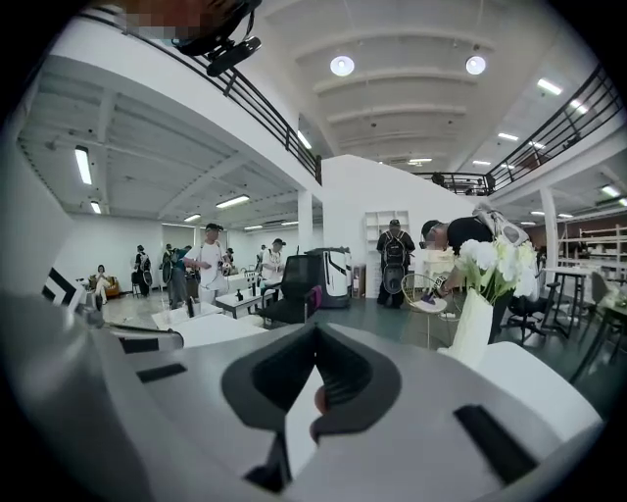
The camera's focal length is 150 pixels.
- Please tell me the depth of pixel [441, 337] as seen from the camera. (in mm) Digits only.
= 1375
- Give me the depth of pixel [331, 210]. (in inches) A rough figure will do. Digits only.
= 156
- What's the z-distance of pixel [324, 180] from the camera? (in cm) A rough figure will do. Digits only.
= 407
